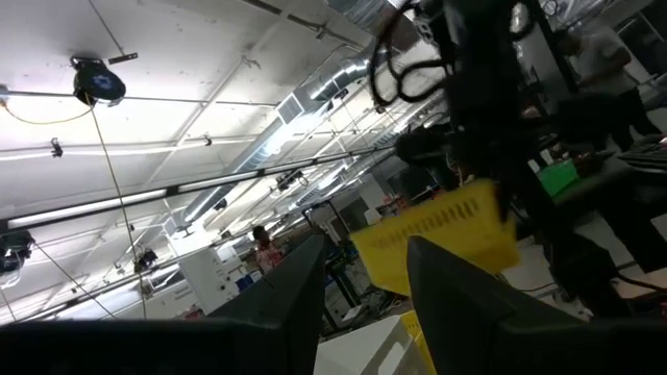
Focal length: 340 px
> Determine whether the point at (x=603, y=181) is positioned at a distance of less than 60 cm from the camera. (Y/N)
N
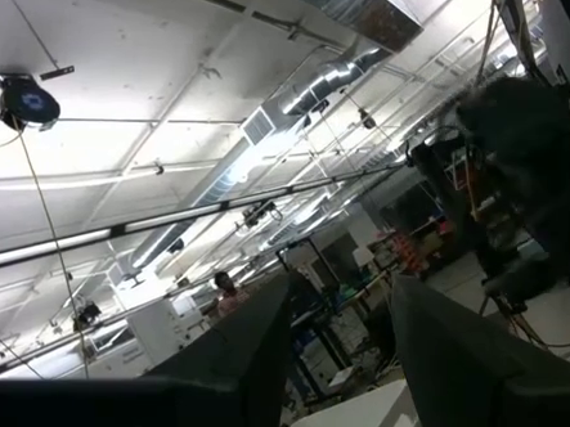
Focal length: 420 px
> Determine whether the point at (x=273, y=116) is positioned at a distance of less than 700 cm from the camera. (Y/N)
Y
